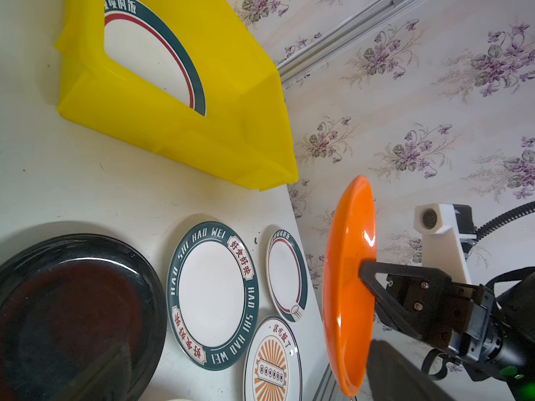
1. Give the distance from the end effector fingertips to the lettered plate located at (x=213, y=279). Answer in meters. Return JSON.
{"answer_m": 0.260}
